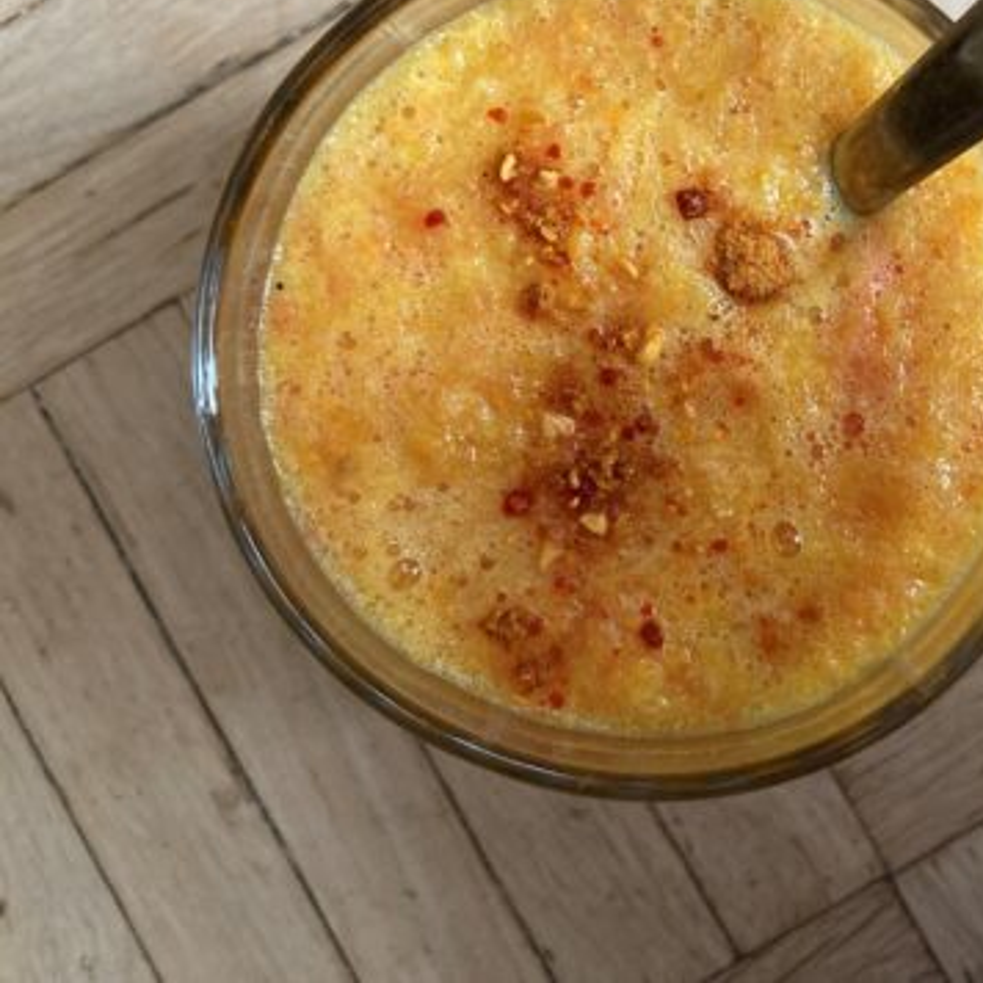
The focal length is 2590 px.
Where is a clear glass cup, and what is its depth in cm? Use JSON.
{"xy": [501, 722], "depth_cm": 26.6}
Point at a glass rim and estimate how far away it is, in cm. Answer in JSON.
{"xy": [266, 147], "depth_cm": 26.2}
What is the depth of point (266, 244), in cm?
26.6
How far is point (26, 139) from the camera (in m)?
0.30
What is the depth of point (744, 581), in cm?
26.4
